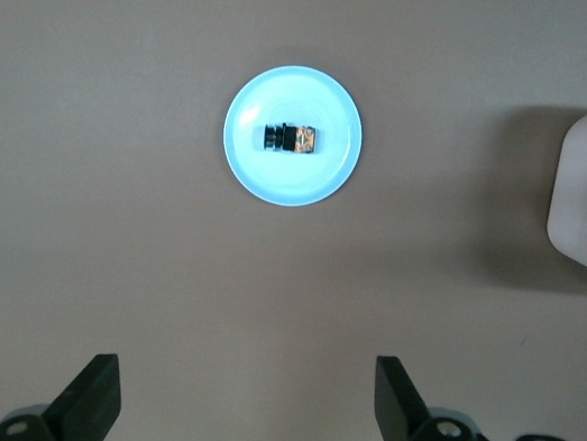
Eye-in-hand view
### Any idea how far the spot at pixel [117, 214] is from the spot at pixel [1, 192]? I need it in mm.
About 177 millimeters.

### For this image, determine the depth of the spot at pixel [385, 214]. I need it in mm.
It's roughly 621 millimeters from the lens.

### is the spot at pixel [33, 244] further away than 500 millimeters from cam
Yes.

### What's the distance from my viewpoint to the spot at pixel [480, 262]? I need it in mm.
The camera is 632 millimeters from the spot at pixel [480, 262].

### Please tell me the depth of the spot at pixel [117, 214] as seen from the camera. I need it in mm.
Roughly 624 millimeters.

### Using depth, how far is the spot at pixel [385, 214] from the spot at pixel [480, 262]? I need it in mm.
I get 154 millimeters.

### camera to the spot at pixel [1, 192] distance pls
I need it in mm.
The spot at pixel [1, 192] sits about 619 millimeters away.

### Does the spot at pixel [368, 66] sit beyond the 1100 millimeters mark from the camera?
No.

